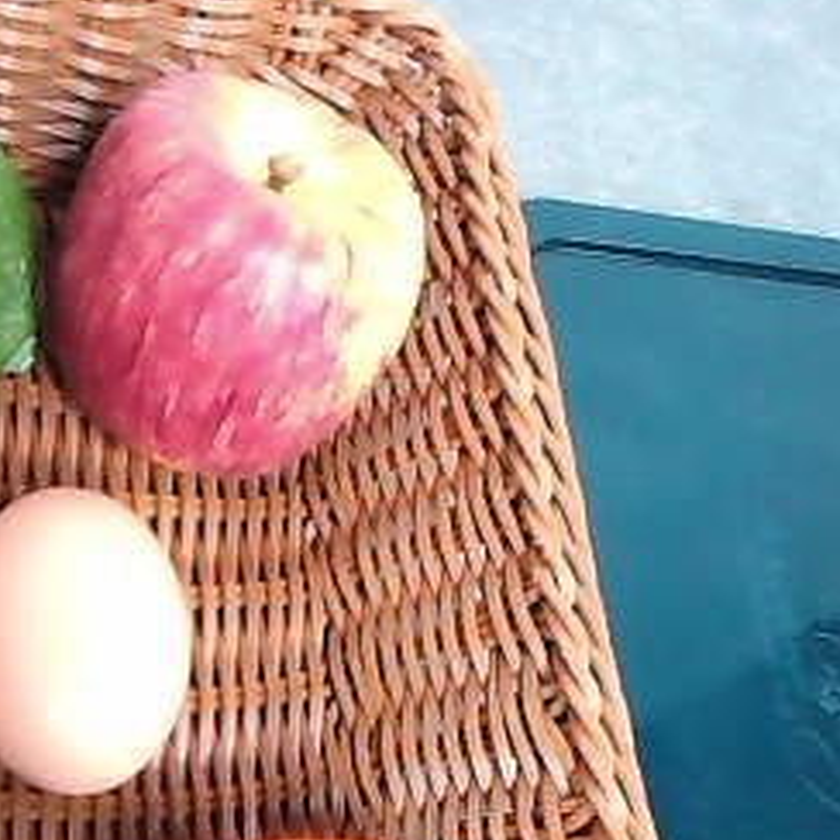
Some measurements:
From this photo, how wide is the apple located at (239, 263)?
Roughly 0.067m.
What depth would a depth sensor at the camera report for the apple located at (239, 263)?
Roughly 0.281m.
How far is the egg located at (70, 617) from where the picture was taken?
Roughly 0.277m.
